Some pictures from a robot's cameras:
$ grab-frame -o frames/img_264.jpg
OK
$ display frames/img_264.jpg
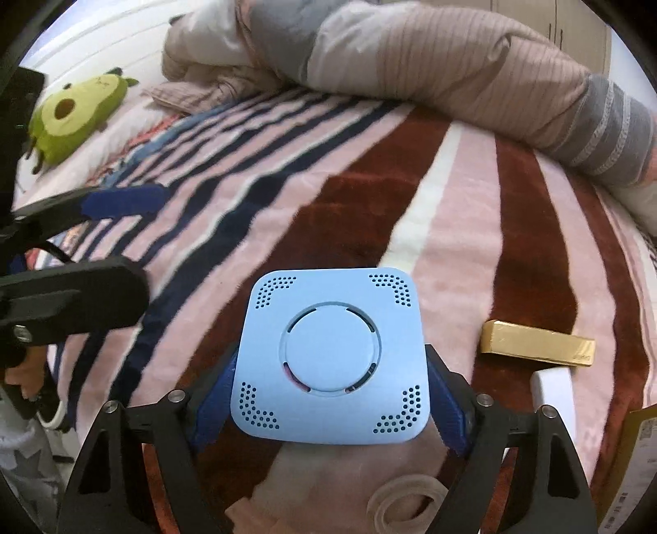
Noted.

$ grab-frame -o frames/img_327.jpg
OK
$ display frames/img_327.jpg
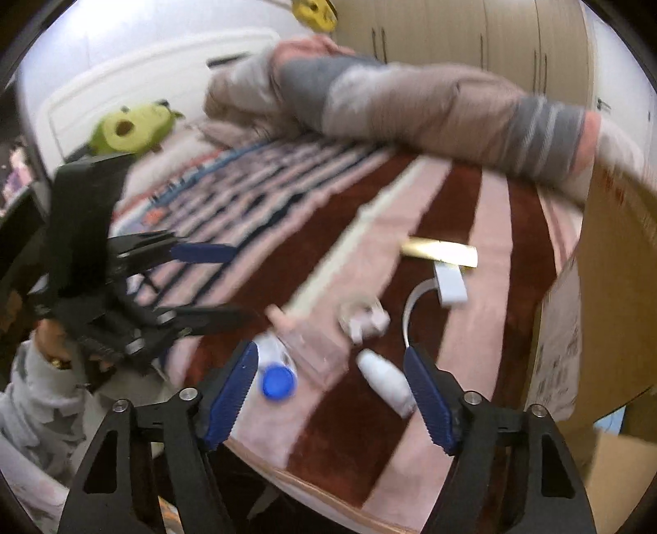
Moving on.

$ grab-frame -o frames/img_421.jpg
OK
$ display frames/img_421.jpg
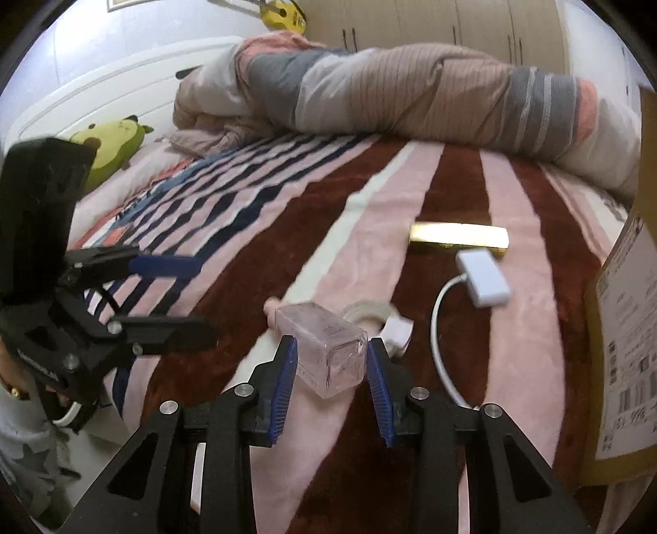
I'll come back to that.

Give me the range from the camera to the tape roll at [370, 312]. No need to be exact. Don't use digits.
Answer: Sixteen centimetres
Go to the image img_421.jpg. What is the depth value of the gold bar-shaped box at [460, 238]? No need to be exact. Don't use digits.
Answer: Eighteen centimetres
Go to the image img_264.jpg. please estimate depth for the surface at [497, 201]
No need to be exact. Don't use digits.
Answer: Nineteen centimetres
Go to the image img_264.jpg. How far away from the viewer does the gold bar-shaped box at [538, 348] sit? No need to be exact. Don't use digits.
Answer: Ten centimetres
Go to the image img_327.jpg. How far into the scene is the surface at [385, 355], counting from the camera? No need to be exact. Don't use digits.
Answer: Twenty-one centimetres
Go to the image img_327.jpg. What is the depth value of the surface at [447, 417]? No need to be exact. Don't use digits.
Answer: Seven centimetres
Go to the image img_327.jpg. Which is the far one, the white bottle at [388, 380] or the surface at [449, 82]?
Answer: The surface at [449, 82]
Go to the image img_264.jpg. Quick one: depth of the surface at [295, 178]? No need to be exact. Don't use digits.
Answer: Twenty-two centimetres
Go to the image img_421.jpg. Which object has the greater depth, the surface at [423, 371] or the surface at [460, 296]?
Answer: The surface at [460, 296]
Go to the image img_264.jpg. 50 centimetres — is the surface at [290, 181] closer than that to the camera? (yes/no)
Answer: Yes
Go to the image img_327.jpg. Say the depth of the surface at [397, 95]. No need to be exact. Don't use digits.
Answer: Forty-three centimetres
